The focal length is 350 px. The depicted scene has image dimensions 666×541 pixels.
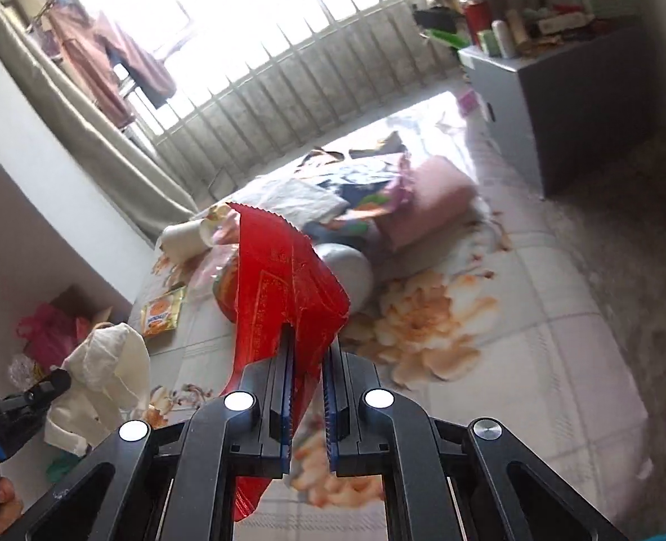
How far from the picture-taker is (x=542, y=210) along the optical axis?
865 mm

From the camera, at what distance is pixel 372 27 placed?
66.68 inches

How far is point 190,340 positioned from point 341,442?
411 mm

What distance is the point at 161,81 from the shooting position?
66.01 inches

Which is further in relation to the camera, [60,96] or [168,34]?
[168,34]

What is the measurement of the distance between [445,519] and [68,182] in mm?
1467

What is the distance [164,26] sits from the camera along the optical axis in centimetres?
165.5

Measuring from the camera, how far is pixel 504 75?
0.71 m

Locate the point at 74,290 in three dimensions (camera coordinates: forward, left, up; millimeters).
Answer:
(1063, 994, -96)

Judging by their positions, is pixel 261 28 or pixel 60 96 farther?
pixel 261 28

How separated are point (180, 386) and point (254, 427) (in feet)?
1.19

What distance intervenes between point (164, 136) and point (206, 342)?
2.30 meters

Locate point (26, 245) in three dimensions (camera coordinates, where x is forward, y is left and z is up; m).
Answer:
(0.893, 1.119, 0.072)

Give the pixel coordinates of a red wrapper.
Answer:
(287, 285)

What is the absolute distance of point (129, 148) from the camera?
1338 millimetres

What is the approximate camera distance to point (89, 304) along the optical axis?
3.658ft

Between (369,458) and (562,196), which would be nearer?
(369,458)

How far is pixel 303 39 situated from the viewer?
174.5 cm
